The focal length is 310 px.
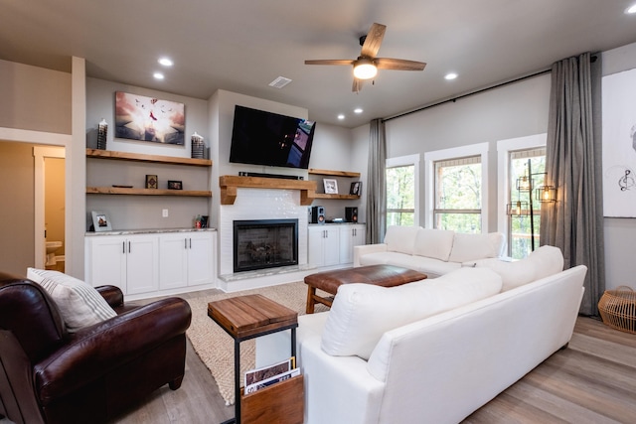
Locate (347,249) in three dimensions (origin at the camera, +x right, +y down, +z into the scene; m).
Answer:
(0.56, 0.72, 5.95)

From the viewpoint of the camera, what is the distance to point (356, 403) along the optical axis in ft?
3.83

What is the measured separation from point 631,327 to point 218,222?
4.81 meters

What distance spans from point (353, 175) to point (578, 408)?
490 centimetres

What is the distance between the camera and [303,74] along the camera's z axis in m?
3.96

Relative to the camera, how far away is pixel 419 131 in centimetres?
529

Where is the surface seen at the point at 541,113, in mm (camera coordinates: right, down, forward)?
(2770, -1222, 3861)

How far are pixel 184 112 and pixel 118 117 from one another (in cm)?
86

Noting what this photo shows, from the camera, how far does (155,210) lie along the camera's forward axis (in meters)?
4.55

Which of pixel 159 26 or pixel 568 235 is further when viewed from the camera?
pixel 568 235

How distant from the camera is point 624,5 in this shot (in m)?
2.60

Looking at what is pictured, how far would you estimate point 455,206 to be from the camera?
16.1 feet

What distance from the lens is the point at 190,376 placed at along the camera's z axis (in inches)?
87.7

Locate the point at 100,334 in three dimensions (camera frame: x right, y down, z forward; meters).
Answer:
(-1.06, 0.60, 1.52)

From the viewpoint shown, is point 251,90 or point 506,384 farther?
point 251,90

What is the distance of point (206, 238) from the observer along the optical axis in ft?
14.7

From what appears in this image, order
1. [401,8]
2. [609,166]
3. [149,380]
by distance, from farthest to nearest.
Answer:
[609,166] → [401,8] → [149,380]

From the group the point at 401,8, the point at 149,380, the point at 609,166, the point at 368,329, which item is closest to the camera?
the point at 368,329

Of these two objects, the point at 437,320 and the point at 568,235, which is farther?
the point at 568,235

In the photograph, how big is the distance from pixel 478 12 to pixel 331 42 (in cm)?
134

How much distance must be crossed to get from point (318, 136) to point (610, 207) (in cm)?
446

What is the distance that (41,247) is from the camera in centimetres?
452

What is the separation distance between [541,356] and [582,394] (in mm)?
296
